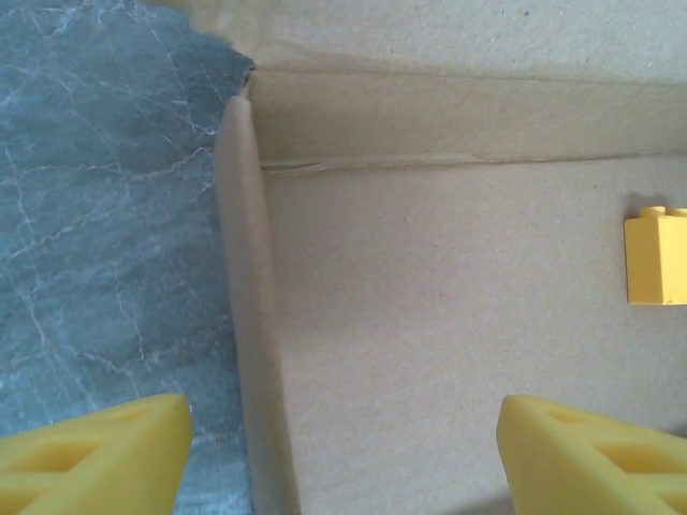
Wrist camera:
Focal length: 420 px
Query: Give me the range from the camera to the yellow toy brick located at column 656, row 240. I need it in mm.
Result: The yellow toy brick located at column 656, row 240 sits about 180 mm away.
